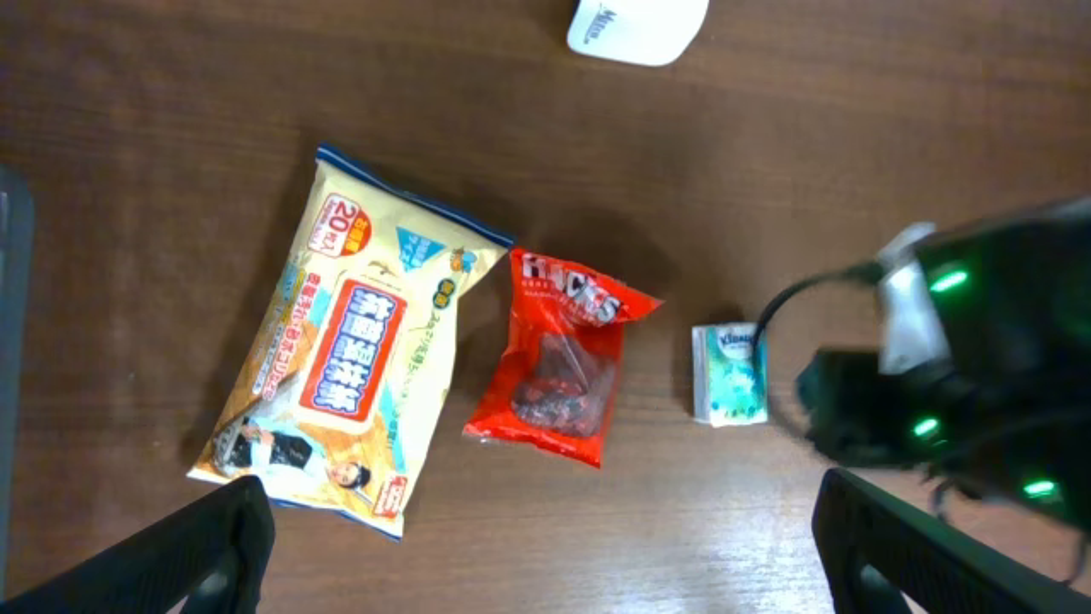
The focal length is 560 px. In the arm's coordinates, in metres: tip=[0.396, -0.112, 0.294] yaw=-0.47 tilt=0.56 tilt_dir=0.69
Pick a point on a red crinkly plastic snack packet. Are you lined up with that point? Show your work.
Red crinkly plastic snack packet: at (548, 403)
Spot straight below the gripper: (442, 379)
Error right in the picture ≈ 0.067 m
Error up in the picture ≈ -0.014 m
Picture right, in the arm's axes = (cos(yaw), sin(yaw)) = (cos(-0.47), sin(-0.47)) = (0.892, -0.453)
Picture up, in the arm's axes = (-sin(yaw), cos(yaw)) = (0.453, 0.892)
Move = error right × picture right + error up × picture up = 0.067 × (0.892, -0.453) + (-0.014) × (0.453, 0.892) = (0.053, -0.043) m
Target = tip + move = (0.396, -0.112) + (0.053, -0.043) = (0.449, -0.155) m
Distance to move = √(0.053² + (-0.043)²) = 0.068 m
Lined up (within 0.02 m)? 0.068 ≥ 0.02, so no
